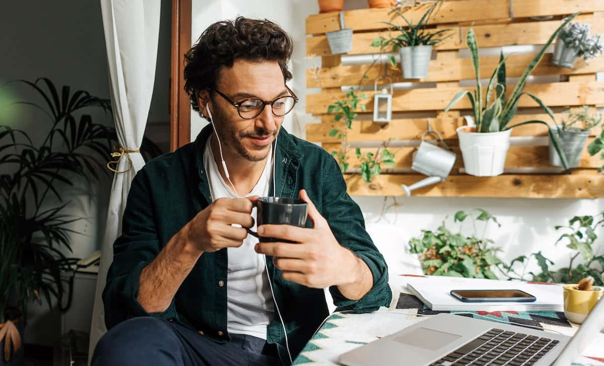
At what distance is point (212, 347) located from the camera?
1.24 metres

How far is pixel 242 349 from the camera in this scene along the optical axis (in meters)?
1.30

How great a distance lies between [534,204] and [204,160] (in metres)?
1.88

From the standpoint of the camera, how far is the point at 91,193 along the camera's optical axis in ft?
9.29

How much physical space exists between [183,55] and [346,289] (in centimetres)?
158

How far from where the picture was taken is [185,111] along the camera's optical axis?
7.40ft

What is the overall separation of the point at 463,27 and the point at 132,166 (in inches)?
69.6

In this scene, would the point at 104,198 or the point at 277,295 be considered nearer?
the point at 277,295

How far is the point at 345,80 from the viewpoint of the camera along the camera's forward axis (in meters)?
2.75

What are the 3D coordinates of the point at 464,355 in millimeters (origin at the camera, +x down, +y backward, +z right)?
(282, -820, 267)

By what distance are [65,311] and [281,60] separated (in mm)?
1876

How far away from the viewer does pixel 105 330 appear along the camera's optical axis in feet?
6.44

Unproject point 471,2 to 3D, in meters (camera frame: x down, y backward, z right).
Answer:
(-0.92, -2.55, 0.86)

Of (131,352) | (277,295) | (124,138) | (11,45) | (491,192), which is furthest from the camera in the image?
(11,45)

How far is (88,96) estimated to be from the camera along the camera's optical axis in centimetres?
255

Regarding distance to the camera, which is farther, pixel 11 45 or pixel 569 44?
pixel 11 45

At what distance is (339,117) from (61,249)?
5.86 ft

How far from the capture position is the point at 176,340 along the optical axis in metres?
1.09

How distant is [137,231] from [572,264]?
221 cm

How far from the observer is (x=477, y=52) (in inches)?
93.6

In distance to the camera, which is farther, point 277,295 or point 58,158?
point 58,158

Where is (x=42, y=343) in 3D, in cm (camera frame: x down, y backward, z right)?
(89, -278, -144)

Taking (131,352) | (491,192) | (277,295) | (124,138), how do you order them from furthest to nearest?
(491,192)
(124,138)
(277,295)
(131,352)
